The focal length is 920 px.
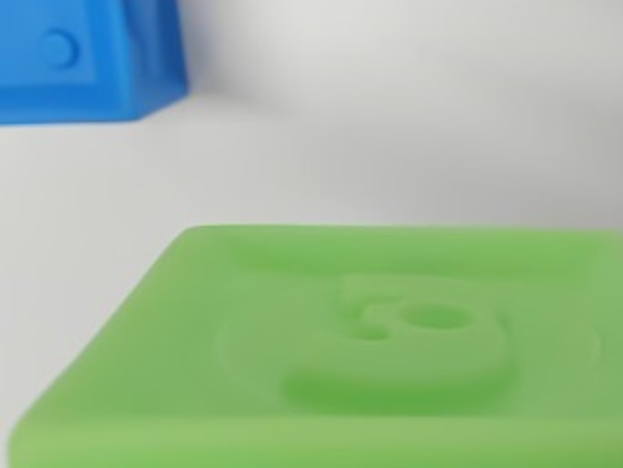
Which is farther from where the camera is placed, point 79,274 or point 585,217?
point 79,274

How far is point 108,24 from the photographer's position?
0.225 m

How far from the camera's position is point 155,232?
28.9cm

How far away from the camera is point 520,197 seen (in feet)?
0.890

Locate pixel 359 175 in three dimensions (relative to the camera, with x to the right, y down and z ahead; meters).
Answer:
(0.014, -0.017, 0.276)

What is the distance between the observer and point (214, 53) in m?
0.274

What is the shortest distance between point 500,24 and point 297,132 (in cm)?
6.6

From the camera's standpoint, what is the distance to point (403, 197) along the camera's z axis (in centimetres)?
27.6

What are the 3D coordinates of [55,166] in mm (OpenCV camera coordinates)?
(-75, -20, 288)

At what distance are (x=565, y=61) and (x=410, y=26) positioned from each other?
0.045 meters

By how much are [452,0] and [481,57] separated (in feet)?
0.058

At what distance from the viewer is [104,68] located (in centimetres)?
22.7

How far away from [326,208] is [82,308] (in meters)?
0.083

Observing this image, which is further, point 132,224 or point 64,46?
point 132,224

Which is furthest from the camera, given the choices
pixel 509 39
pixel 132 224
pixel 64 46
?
pixel 132 224

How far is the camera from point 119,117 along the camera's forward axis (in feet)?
0.750

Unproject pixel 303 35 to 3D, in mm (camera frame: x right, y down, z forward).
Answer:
(-2, -57, 269)

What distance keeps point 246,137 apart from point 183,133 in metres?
0.019

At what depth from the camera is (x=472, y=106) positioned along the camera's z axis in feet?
0.875

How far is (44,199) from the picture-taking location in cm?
29.1

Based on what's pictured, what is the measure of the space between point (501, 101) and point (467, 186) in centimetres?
2.7

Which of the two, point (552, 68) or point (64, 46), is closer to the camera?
point (64, 46)

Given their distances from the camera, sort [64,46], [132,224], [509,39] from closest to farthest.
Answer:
1. [64,46]
2. [509,39]
3. [132,224]
